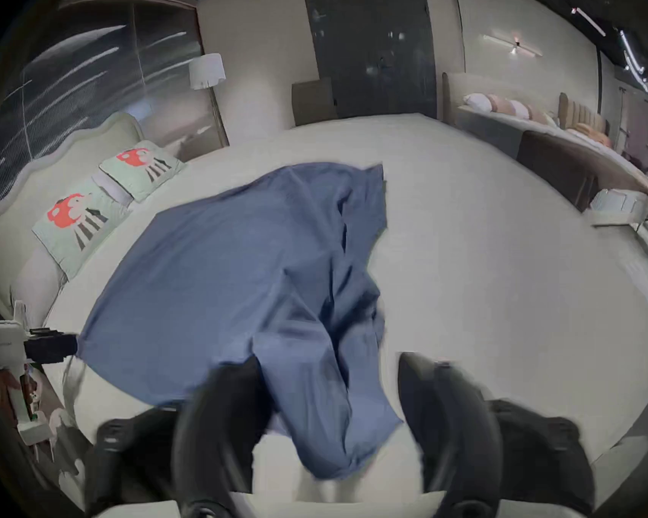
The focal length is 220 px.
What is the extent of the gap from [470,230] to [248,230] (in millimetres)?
305

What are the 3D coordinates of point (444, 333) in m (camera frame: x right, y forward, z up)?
(0.101, 0.158, -0.064)

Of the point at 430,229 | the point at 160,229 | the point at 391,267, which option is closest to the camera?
the point at 391,267

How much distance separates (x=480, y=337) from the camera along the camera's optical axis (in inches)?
5.64

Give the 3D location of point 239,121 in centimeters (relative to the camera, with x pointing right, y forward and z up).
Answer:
(-110.9, 229.2, 174.5)

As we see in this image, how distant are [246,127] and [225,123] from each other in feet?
1.002

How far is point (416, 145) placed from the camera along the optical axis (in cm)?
52.3

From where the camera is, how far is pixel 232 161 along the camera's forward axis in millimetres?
774

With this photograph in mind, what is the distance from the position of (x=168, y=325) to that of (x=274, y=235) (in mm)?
180

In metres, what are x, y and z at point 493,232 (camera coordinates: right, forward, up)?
(0.223, 0.226, 0.035)

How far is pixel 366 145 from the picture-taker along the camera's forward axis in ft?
1.864

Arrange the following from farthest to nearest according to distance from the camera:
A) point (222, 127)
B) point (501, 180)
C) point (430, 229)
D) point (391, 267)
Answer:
point (222, 127) → point (501, 180) → point (430, 229) → point (391, 267)

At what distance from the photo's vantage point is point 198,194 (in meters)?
0.547

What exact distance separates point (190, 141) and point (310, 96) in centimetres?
133.2

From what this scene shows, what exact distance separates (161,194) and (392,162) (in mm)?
915

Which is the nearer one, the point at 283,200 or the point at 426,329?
the point at 426,329

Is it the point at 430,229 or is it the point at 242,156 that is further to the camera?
the point at 242,156

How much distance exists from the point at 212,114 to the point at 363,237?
2.920 metres

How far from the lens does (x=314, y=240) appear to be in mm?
255

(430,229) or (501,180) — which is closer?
(430,229)

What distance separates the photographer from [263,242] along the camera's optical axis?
0.271 meters

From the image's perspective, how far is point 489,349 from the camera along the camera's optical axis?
5.25 inches

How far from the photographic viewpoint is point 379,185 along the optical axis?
0.338m
